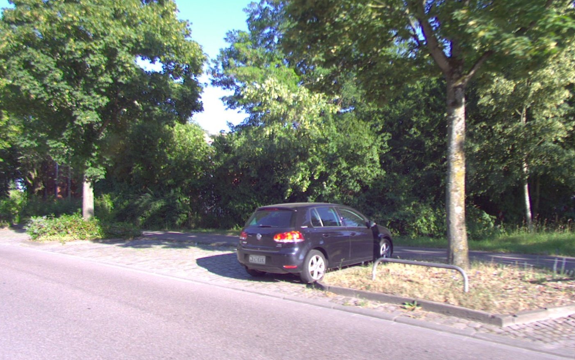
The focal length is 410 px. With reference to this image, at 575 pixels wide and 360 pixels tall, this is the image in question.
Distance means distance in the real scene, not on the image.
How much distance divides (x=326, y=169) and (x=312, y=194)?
69.1 inches

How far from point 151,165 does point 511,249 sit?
18547 millimetres

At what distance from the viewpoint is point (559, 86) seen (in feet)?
36.7

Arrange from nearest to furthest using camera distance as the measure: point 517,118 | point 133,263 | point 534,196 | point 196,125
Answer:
1. point 133,263
2. point 517,118
3. point 534,196
4. point 196,125

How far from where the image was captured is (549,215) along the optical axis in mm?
16218

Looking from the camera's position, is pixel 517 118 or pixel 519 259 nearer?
pixel 519 259

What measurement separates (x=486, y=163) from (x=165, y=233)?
51.3 feet

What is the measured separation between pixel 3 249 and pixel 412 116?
1753 cm

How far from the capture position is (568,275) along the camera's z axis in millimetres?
6601

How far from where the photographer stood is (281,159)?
18048 millimetres

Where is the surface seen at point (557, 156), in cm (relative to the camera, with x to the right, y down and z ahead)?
(781, -67, 1174)

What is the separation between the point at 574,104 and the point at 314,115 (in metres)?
9.31

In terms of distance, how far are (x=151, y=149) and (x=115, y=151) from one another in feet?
9.91

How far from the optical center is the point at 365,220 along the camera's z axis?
29.5ft

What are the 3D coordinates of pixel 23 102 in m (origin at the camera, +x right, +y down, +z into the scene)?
(-11.40, -3.24, 18.09)

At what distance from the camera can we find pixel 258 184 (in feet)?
64.1

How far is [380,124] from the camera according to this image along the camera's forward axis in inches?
751

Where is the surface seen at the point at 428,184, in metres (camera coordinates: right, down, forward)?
(5.26, 0.15, 15.25)

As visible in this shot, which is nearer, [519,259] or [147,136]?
[519,259]

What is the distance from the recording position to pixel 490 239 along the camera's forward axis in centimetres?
1243

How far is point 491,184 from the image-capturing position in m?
15.9

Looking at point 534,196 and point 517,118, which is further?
point 534,196

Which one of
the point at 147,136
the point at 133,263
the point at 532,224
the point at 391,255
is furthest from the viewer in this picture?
the point at 147,136
